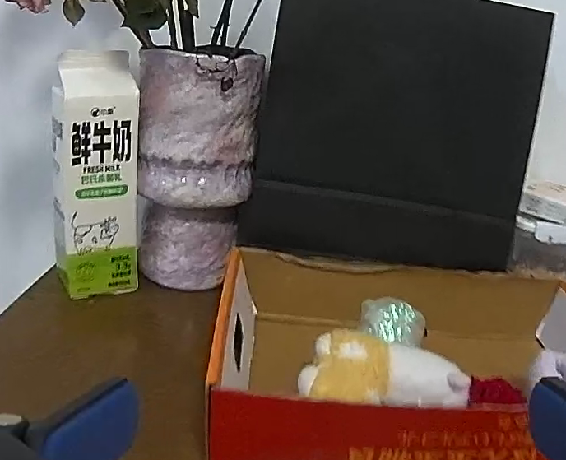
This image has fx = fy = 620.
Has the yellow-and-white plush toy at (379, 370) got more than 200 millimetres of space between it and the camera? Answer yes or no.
yes
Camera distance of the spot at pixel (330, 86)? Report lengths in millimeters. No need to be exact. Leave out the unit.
560
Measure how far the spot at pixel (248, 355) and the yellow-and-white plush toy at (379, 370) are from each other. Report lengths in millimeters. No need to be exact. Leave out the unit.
128
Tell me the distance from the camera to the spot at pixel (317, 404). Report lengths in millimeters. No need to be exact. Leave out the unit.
354
